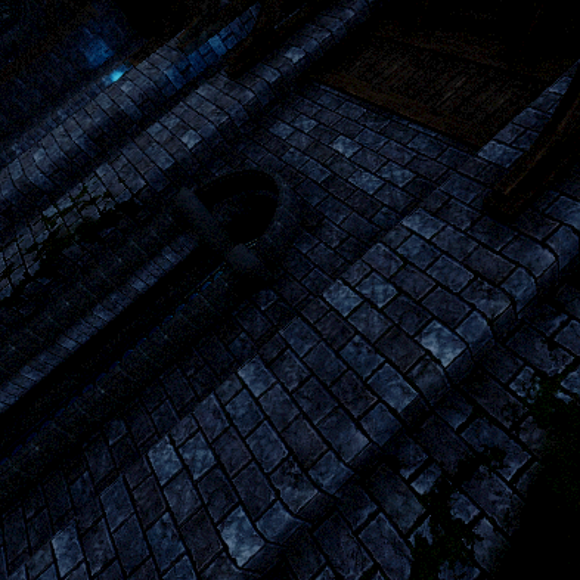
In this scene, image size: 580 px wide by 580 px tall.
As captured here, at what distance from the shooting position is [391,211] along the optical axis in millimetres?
3713

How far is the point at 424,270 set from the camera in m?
2.88

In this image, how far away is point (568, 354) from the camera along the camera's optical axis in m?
2.44

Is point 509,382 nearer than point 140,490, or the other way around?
point 509,382

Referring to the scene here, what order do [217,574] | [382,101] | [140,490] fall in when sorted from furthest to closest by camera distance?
[382,101] > [140,490] > [217,574]

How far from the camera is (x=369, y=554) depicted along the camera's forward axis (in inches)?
94.0

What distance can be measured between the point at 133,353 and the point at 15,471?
45.7 inches

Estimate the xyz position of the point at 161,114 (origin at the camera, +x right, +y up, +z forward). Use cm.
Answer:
(-166, 234, 674)

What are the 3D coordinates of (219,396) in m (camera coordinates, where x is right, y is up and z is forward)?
(-0.43, -0.68, 3.10)

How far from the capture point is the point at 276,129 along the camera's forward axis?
5208mm

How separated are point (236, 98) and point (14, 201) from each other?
3391 millimetres

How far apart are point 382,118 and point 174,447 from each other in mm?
3370

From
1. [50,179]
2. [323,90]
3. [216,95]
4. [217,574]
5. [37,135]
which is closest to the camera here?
[217,574]

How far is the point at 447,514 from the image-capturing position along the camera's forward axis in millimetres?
2305

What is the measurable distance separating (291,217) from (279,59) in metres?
2.45

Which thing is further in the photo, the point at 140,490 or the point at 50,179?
the point at 50,179

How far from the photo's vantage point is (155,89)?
6.83 m

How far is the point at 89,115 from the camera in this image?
7006mm

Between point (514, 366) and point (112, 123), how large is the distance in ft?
20.2

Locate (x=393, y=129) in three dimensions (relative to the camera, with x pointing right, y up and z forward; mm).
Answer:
(969, 1473, 4296)

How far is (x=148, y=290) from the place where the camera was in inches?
194

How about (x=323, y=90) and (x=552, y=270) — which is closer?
(x=552, y=270)

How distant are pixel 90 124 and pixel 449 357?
6067mm
